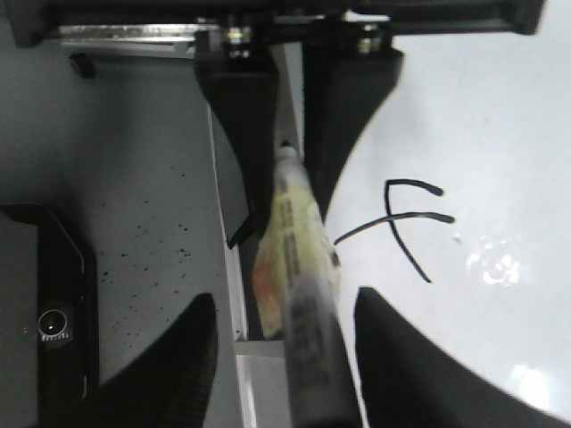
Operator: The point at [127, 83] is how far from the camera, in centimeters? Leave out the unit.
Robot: 116.1
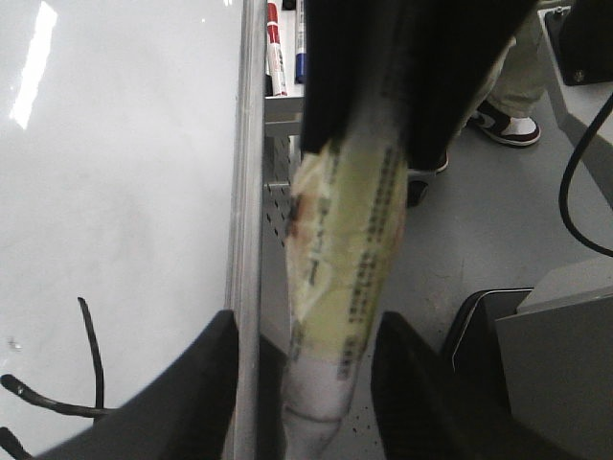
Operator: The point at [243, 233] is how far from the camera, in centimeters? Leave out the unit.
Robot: 26.4
